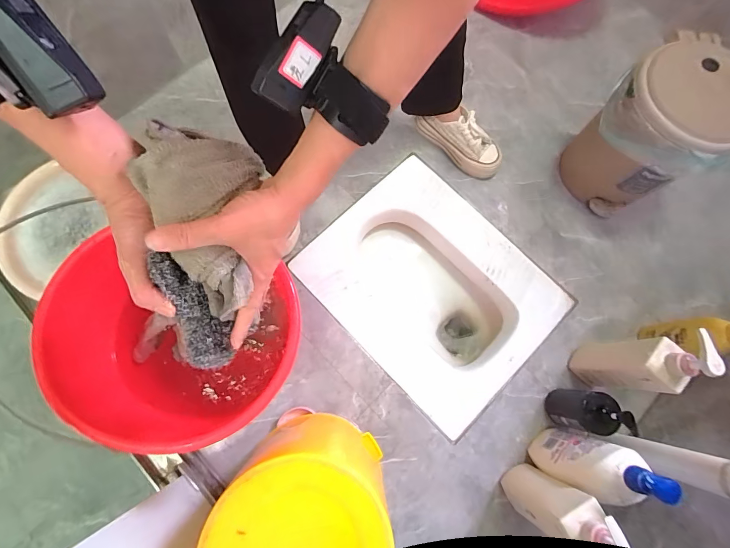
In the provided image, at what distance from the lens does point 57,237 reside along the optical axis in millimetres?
698

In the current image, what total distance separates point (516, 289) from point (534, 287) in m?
0.05

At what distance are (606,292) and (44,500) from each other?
1323mm

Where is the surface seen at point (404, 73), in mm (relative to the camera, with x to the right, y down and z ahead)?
(26, -134, 240)

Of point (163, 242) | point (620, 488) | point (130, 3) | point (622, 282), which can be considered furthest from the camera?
point (622, 282)

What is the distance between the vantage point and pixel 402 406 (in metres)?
0.75

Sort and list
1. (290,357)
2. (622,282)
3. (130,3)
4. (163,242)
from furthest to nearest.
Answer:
(622,282) → (130,3) → (290,357) → (163,242)

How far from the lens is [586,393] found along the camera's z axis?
68.2cm

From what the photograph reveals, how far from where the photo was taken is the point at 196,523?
0.63 meters

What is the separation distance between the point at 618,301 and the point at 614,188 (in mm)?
256

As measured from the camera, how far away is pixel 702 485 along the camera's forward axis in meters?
0.51

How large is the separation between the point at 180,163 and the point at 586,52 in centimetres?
122.0

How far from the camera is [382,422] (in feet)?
2.44

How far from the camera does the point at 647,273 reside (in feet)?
2.74

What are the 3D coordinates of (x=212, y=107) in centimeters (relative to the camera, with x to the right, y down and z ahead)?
(-37.7, -41.0, 89.0)

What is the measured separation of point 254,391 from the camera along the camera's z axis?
0.57 m

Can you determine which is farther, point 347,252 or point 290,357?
point 347,252

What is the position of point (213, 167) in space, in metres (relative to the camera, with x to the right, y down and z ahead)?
(-0.117, -0.082, 0.277)

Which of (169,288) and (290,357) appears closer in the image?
(169,288)

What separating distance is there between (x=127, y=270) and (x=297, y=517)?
0.34 metres

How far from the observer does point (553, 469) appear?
2.127 ft

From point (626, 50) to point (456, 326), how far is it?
0.91 metres
